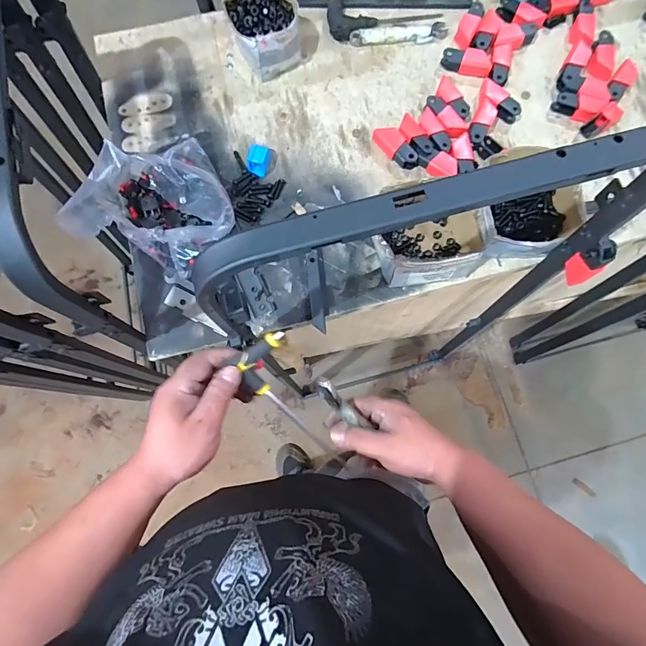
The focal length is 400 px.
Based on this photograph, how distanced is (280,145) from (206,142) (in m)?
0.134

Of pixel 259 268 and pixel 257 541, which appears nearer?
pixel 257 541

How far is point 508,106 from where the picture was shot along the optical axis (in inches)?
28.32

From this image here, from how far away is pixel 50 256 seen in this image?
1.402 metres

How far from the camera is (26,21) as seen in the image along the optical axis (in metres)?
0.602

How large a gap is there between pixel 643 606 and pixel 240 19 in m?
0.917

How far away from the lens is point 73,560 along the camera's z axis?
0.327 metres

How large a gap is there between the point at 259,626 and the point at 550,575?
246 millimetres

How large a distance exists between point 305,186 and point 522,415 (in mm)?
1144

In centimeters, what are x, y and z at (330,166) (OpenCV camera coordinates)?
(1.4, -27.3, 70.5)

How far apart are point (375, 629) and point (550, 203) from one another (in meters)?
0.670

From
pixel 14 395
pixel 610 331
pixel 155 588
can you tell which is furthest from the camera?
pixel 610 331

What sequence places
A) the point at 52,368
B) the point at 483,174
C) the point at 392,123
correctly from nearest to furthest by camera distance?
the point at 483,174
the point at 52,368
the point at 392,123

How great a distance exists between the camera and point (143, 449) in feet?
1.199

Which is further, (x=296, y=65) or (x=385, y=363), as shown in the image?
(x=385, y=363)

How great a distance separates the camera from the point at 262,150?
2.206 feet

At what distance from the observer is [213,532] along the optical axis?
1.047ft

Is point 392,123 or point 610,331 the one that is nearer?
point 392,123

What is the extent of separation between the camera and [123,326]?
54.8 centimetres

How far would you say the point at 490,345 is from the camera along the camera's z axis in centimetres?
144.8

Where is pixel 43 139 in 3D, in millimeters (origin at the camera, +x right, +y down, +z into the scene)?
(-560, -367, 806)

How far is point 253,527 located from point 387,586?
0.109 meters

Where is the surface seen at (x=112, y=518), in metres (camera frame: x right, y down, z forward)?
(-0.180, 0.167, 0.344)
